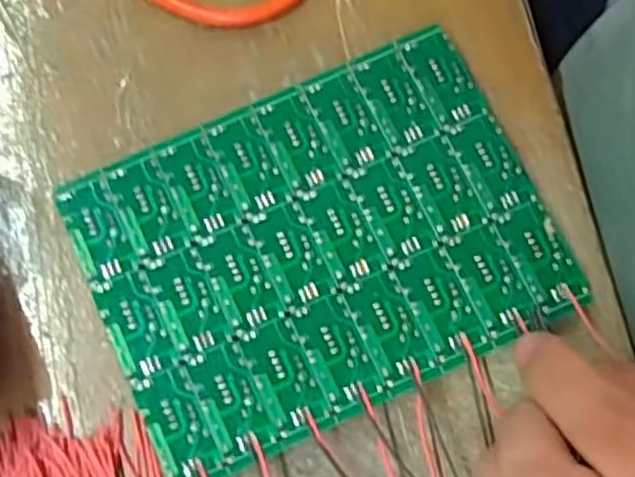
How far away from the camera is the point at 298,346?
0.24 m

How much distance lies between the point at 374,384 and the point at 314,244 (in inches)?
2.04

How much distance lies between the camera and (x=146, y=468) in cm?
24.5

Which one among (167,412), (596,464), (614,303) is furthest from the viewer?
(614,303)

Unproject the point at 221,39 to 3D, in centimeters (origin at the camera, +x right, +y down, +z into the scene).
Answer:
(-3.8, -7.8, 28.1)

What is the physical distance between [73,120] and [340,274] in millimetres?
119

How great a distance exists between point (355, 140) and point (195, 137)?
2.28 inches

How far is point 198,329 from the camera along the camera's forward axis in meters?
0.24

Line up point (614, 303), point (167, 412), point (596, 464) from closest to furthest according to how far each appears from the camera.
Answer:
point (596, 464)
point (167, 412)
point (614, 303)

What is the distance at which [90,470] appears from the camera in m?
0.24

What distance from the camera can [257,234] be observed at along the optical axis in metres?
0.25

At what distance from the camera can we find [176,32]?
282mm

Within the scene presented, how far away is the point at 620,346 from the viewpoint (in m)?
0.26

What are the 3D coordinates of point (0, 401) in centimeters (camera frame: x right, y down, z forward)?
(-11.1, 5.7, 24.7)

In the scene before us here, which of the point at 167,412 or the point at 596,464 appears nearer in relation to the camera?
the point at 596,464

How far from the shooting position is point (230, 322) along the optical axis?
0.24m

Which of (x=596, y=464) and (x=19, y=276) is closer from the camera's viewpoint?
(x=596, y=464)

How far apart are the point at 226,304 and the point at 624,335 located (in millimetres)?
141

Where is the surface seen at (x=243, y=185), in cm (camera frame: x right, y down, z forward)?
(-2.6, -1.9, 25.5)

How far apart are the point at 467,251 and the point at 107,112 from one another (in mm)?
145

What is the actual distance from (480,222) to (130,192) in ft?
0.41

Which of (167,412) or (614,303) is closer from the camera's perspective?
(167,412)

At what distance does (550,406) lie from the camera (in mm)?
208
